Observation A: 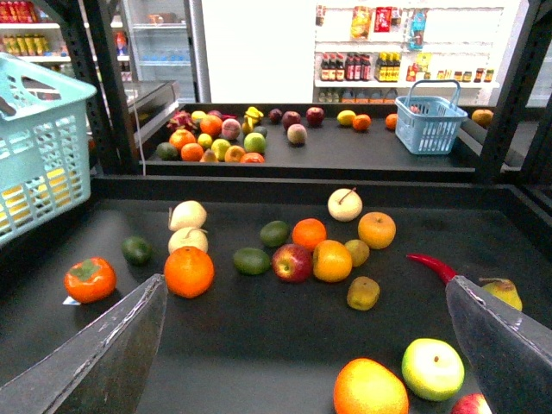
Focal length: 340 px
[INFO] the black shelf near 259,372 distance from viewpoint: 54.4 cm
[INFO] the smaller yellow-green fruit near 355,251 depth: 74.0 cm
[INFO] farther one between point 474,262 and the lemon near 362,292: Point 474,262
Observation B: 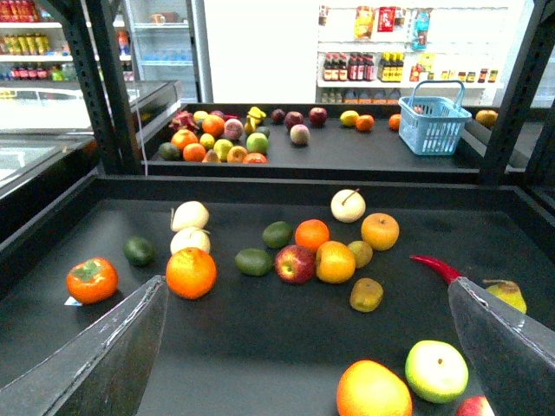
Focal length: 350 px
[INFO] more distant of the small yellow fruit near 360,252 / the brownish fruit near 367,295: The small yellow fruit
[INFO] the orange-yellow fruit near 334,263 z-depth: 68.4 cm
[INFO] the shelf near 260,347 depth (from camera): 58.5 cm
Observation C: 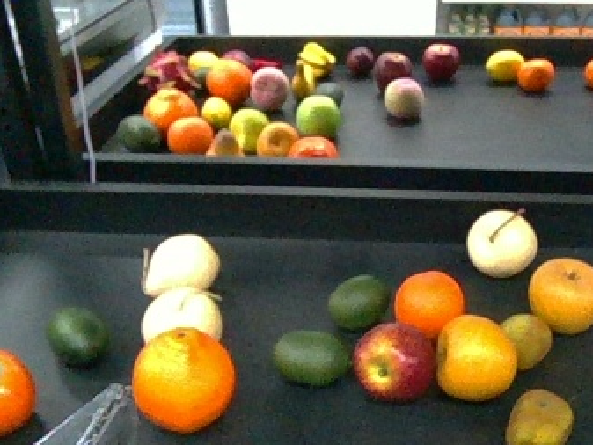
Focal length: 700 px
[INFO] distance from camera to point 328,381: 71.6 cm
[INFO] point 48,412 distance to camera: 72.5 cm
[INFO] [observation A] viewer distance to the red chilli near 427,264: 75.0 cm
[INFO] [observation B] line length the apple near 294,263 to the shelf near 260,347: 17.3 cm
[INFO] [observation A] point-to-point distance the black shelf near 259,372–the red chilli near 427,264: 43.6 cm
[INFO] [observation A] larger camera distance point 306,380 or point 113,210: Point 113,210
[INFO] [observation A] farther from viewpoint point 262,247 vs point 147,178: Point 147,178
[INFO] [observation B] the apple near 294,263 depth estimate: 68.6 cm
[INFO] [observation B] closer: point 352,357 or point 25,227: Point 352,357
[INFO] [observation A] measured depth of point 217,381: 53.1 cm
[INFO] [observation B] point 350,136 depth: 153.9 cm
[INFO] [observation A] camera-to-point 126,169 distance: 101.9 cm
